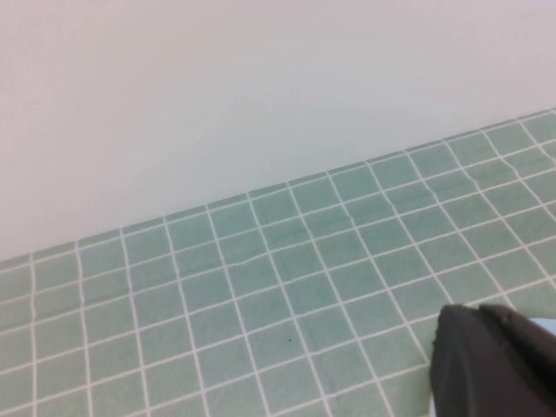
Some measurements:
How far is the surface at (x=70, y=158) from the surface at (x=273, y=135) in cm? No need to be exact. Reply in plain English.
Looks like 20 cm.
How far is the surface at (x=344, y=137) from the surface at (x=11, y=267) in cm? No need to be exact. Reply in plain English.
Looks like 40 cm.
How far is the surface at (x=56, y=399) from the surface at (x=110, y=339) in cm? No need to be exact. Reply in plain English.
Looks like 7 cm.
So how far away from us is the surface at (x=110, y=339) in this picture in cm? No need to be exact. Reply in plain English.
That's 52 cm.
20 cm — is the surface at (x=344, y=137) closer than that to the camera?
No
